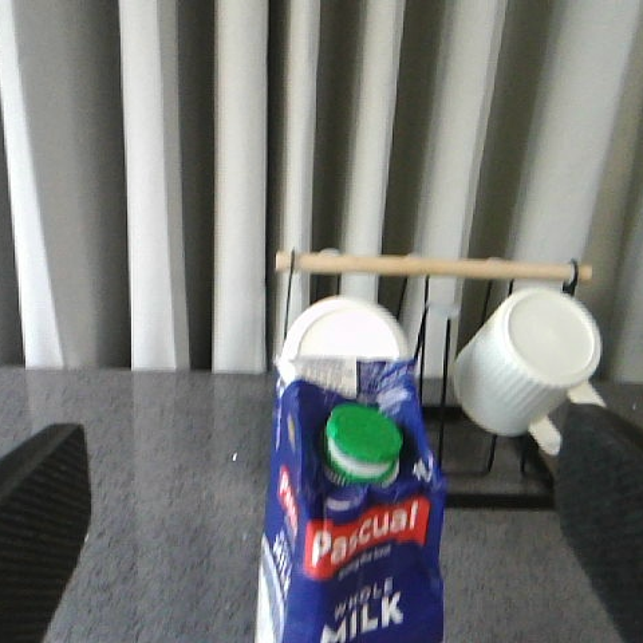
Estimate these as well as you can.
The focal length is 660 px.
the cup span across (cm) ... 7
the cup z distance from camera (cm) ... 45
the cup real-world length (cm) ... 12
